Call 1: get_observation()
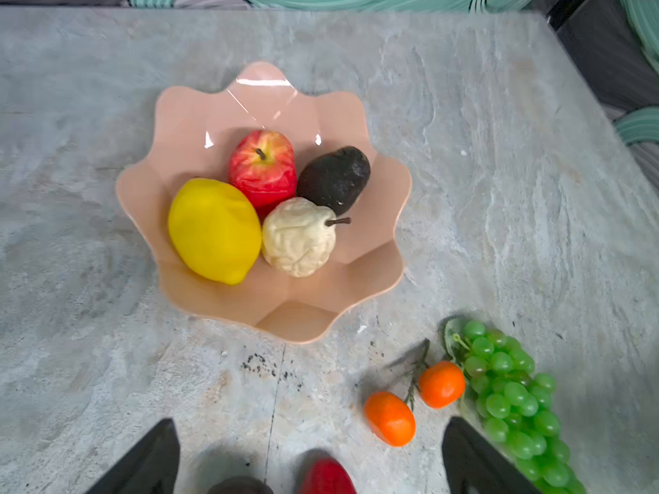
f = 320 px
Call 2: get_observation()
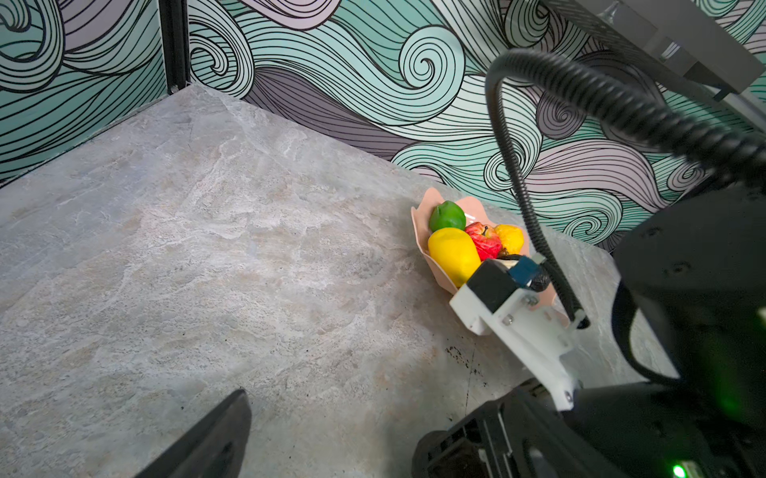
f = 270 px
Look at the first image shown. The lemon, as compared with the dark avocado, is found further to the left in the image.
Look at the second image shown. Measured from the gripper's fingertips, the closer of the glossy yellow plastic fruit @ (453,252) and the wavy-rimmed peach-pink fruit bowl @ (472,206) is the glossy yellow plastic fruit.
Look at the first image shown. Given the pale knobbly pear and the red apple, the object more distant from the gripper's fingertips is the red apple.
